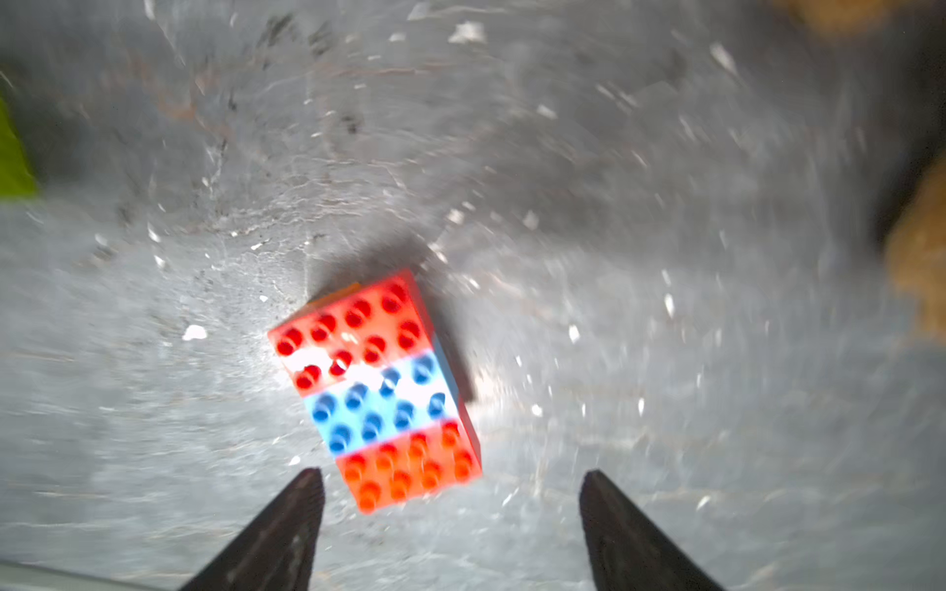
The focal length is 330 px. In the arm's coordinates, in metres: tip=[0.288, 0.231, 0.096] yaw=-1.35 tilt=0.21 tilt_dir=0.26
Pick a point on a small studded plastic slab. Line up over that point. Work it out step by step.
Small studded plastic slab: pixel (378, 388)
Going straight down, the gripper lands at: (461, 350)
Offset right in the picture: about -0.036 m
Offset up in the picture: about 0.001 m
Picture right, in the arm's axes = (cos(yaw), sin(yaw)) = (cos(-1.35), sin(-1.35)) = (0.219, -0.976)
Picture up, in the arm's axes = (-sin(yaw), cos(yaw)) = (0.976, 0.219)
Move = offset right * picture right + offset up * picture up = -0.036 * (0.219, -0.976) + 0.001 * (0.976, 0.219) = (-0.007, 0.035) m
Goal = tip + move = (0.288, 0.231) + (-0.007, 0.035) = (0.281, 0.266) m
Distance to move = sqrt((-0.007)^2 + 0.035^2) = 0.036 m
Already lined up (within 0.02 m)? 0.036 >= 0.02, so no
